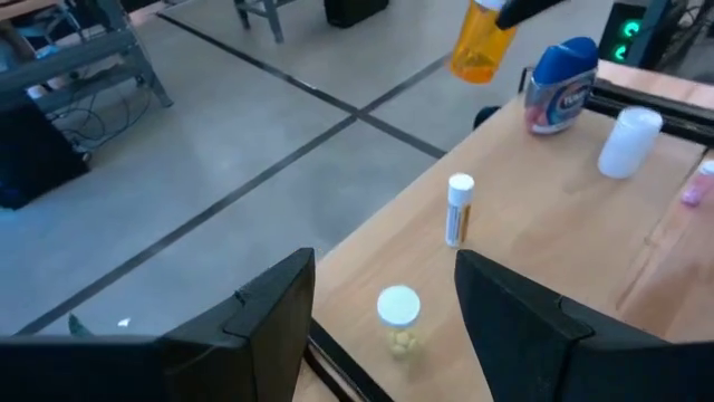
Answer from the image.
Going by the photo, to move the white bottle at (628, 142) to where the slim vial is, would you go right or left? left
Up or down in the image: which way must the slim vial move to reach the blue bottle at (560, 85)? up
Approaching the yellow-filled bottle at (398, 319): gripper down or up in the image? down
I'm trying to figure out the layout here. Is the white bottle at (628, 142) on the left or the right of the yellow-filled bottle at (398, 319) in the photo? right
Is the blue bottle at (560, 85) to the right of the fingers? yes
